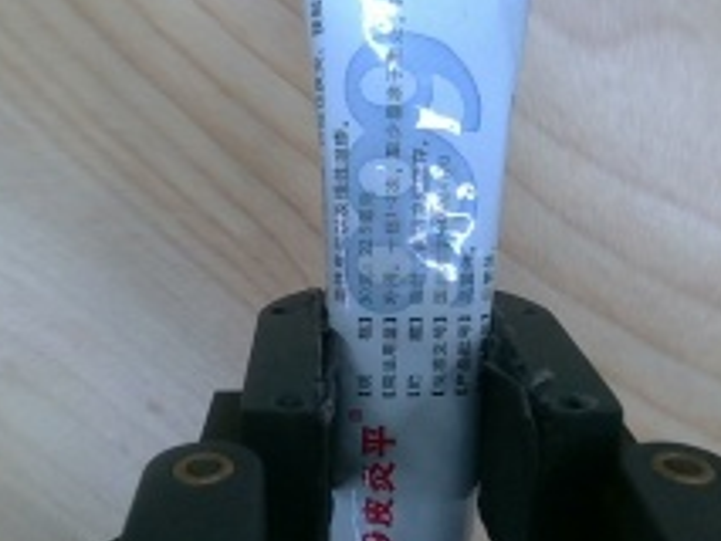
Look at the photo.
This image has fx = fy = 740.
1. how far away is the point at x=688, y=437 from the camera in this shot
0.137 m.
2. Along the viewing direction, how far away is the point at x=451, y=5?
0.077 m.
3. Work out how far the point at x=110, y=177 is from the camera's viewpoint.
0.129 m.
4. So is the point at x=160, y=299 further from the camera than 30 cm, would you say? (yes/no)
No.
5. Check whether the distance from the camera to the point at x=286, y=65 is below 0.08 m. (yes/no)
No.
